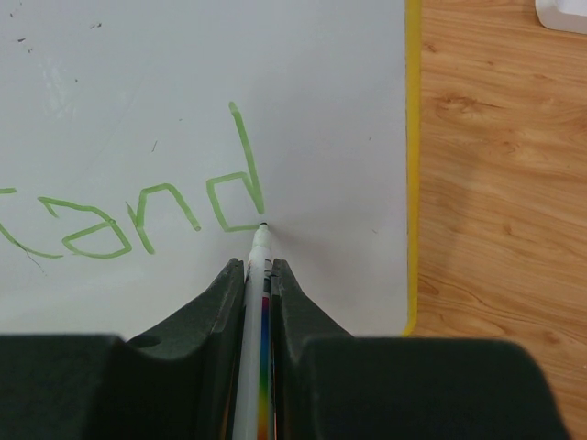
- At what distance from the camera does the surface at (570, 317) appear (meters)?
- That's 0.291 m.
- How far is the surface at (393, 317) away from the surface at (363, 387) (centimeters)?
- 23.5 cm
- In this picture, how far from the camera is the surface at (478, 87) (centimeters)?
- Around 36.9 cm.
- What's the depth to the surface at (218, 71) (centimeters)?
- Its depth is about 15.6 cm.
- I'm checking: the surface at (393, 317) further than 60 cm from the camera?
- no
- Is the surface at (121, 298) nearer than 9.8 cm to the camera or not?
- no
